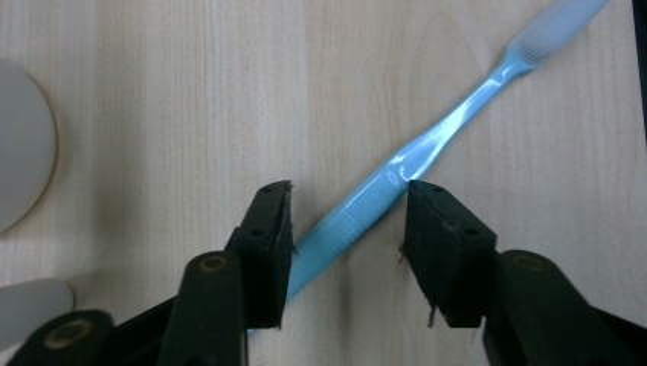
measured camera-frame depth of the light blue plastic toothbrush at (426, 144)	10.5 centimetres
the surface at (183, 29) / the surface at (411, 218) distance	10.5 centimetres
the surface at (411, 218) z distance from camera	9.1 centimetres
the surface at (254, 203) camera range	8.4 centimetres
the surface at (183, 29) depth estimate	12.2 centimetres
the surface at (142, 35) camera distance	12.3 centimetres
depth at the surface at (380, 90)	11.4 centimetres
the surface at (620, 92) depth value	10.7 centimetres
